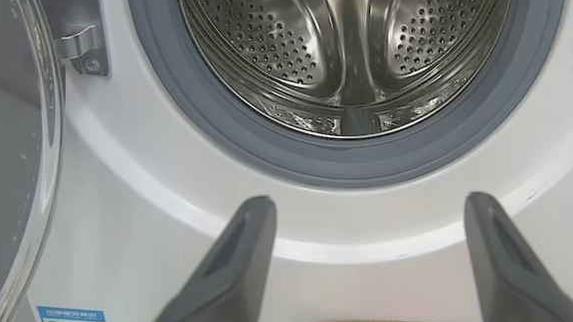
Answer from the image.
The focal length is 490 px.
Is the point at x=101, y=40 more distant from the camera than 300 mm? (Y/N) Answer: Y
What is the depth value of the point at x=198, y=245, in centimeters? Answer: The camera is 47.1 cm from the point at x=198, y=245.
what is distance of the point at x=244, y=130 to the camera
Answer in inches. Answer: It's about 16.8 in away.
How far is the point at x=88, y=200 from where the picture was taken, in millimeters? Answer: About 454 mm.
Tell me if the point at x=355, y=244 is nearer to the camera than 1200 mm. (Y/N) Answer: Y
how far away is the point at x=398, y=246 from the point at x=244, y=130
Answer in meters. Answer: The distance is about 0.185 m.
